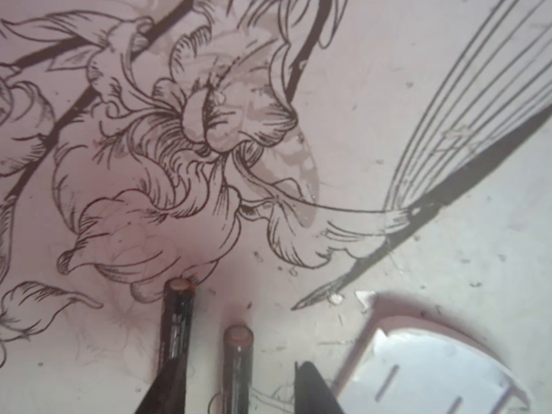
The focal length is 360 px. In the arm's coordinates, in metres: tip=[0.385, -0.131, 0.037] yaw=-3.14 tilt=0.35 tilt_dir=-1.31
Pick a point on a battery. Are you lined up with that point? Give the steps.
Battery: pixel (238, 337)
Where the gripper would land: (240, 341)
Offset right in the picture ≈ -0.001 m
Offset up in the picture ≈ 0.000 m
Picture right, in the arm's axes = (cos(yaw), sin(yaw)) = (cos(-3.14), sin(-3.14)) = (-1.000, -0.002)
Picture up, in the arm's axes = (-sin(yaw), cos(yaw)) = (0.002, -1.000)
Move = offset right × picture right + offset up × picture up = -0.001 × (-1.000, -0.002) + 0.000 × (0.002, -1.000) = (0.001, 0.000) m
Target = tip + move = (0.385, -0.131) + (0.001, 0.000) = (0.386, -0.131) m
Distance to move = √(0.001² + 0.000²) = 0.001 m
Lined up (within 0.02 m)? 0.001 < 0.02, so yes
